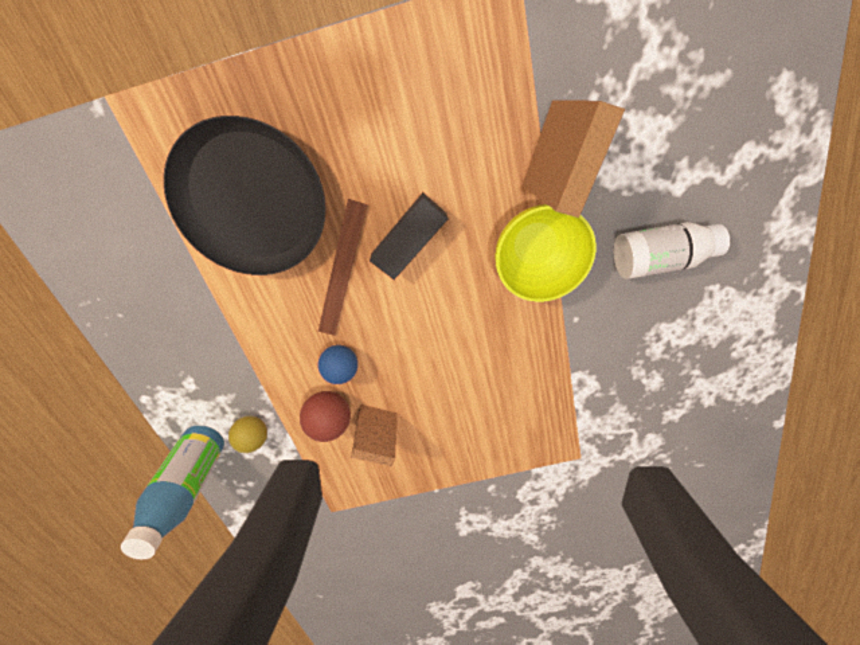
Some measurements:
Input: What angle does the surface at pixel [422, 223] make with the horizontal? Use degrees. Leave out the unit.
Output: 0
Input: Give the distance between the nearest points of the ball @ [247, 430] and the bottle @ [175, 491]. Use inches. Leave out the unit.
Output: 1.0
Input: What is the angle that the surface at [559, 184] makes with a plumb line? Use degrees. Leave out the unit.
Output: 1
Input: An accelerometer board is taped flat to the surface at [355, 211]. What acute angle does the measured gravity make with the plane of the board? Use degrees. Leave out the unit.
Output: 90
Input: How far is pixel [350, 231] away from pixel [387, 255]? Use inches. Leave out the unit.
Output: 1.8
